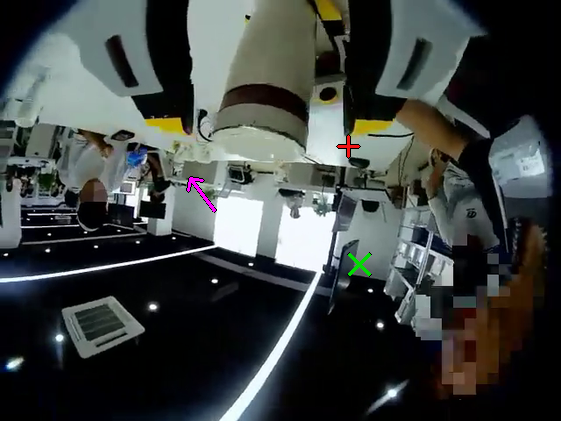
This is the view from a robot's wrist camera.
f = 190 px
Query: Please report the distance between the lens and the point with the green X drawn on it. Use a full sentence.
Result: Looking through the camera, the point with the green X drawn on it is about 423 centimeters away.
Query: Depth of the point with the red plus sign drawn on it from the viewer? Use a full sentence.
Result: From where the picture was taken, the point with the red plus sign drawn on it is about 60 centimeters away.
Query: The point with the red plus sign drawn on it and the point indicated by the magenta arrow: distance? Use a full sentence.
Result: The Euclidean distance from the point with the red plus sign drawn on it to the point indicated by the magenta arrow measures 335 centimeters.
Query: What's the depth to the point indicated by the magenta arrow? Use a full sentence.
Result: The depth of the point indicated by the magenta arrow is 334 centimeters.
